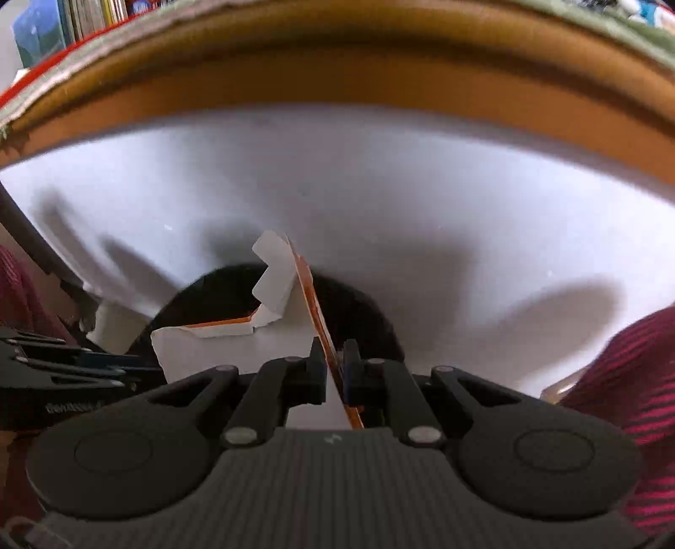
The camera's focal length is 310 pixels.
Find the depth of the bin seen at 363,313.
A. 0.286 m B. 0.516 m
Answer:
A
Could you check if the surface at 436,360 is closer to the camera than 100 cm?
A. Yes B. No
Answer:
A
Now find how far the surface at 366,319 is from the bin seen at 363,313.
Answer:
0.006 m
